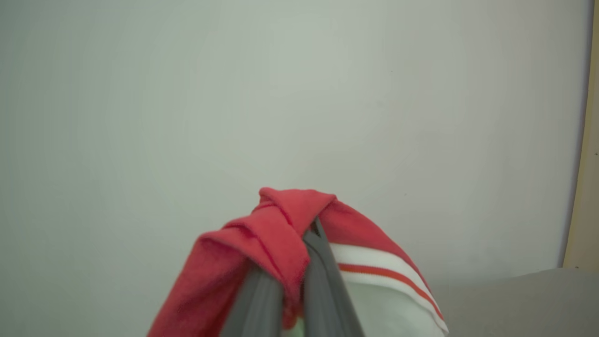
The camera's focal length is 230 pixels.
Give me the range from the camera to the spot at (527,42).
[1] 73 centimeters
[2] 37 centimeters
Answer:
[1]
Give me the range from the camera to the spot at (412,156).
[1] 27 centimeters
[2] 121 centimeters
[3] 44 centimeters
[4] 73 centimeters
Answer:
[4]
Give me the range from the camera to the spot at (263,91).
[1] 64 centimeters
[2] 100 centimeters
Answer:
[1]
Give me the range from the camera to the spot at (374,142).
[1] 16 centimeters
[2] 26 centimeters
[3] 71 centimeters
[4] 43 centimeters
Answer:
[3]
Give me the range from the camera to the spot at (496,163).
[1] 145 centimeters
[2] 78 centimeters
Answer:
[2]
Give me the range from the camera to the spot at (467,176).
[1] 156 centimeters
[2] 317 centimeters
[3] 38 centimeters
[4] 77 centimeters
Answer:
[4]
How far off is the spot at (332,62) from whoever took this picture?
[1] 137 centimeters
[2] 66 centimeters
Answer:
[2]
